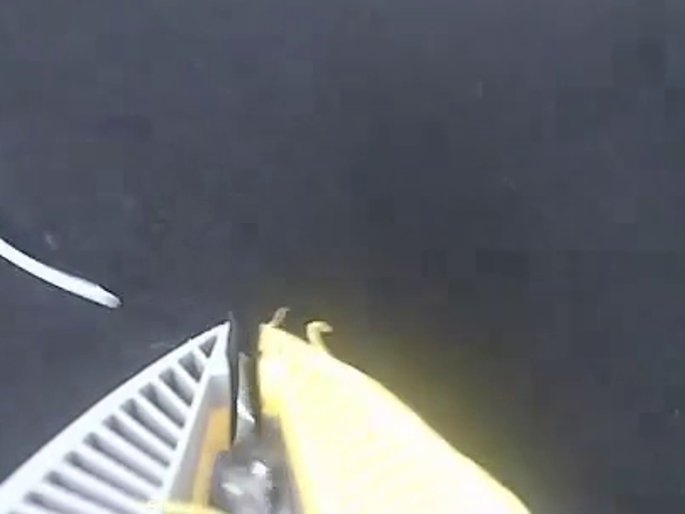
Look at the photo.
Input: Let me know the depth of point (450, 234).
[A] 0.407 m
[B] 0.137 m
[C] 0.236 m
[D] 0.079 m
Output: C
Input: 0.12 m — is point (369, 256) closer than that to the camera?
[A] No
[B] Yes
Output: A
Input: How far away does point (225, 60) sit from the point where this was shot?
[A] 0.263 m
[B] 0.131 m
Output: A
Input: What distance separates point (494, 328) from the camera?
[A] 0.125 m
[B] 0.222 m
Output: B
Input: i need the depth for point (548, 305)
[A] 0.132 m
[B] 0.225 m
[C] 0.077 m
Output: B
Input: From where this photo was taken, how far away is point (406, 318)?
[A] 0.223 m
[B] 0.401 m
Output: A
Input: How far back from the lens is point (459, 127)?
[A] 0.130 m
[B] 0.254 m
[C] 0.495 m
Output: B
